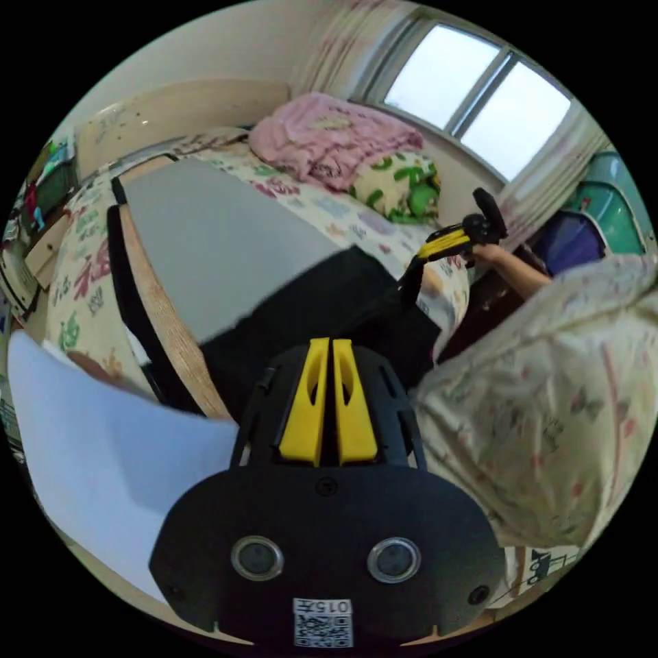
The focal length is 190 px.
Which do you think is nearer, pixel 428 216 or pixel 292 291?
pixel 292 291

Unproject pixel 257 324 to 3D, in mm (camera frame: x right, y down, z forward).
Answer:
(-169, -28, 424)

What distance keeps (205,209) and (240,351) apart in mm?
606

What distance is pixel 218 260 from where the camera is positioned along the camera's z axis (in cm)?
46.7

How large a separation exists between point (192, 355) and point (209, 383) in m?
0.074

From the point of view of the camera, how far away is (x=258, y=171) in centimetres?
80.8

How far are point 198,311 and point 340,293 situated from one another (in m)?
0.379

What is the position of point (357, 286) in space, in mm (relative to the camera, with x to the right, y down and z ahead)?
(81, -157, 585)

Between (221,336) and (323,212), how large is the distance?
68.9 centimetres

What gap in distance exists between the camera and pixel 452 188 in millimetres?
1116

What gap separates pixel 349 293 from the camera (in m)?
0.560

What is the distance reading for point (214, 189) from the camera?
0.617m

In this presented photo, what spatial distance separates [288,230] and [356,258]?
0.864 feet

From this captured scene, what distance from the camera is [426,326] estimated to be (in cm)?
62.3

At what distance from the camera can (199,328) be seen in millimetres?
377

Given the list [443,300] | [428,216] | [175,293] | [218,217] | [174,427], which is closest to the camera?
[174,427]

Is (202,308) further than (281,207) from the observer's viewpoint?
No

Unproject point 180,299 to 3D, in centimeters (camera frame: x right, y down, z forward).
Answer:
(-37.1, -9.1, 38.6)

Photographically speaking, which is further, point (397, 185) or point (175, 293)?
point (397, 185)

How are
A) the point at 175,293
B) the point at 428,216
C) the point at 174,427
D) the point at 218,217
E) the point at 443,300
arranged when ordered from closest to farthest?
the point at 174,427, the point at 175,293, the point at 218,217, the point at 443,300, the point at 428,216

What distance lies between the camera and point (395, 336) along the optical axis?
546 mm

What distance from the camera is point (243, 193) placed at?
652 millimetres

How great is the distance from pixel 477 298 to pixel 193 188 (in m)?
1.677
